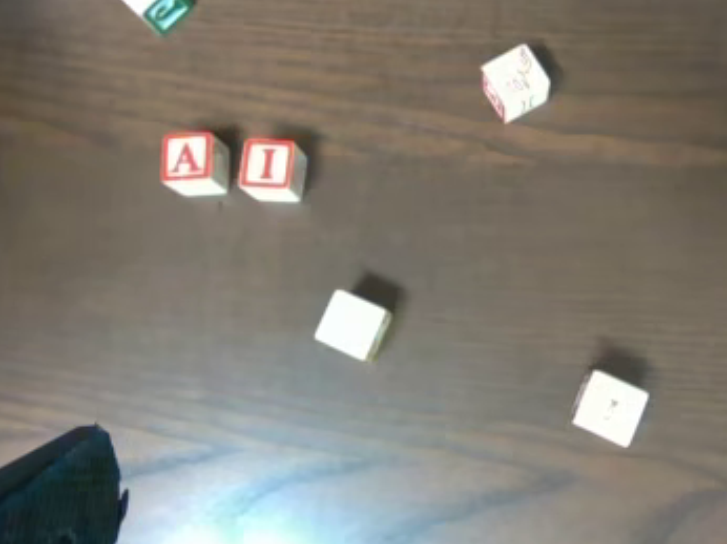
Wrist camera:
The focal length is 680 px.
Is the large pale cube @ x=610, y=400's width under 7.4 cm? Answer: yes
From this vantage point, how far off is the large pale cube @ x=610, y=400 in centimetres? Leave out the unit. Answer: 35.6
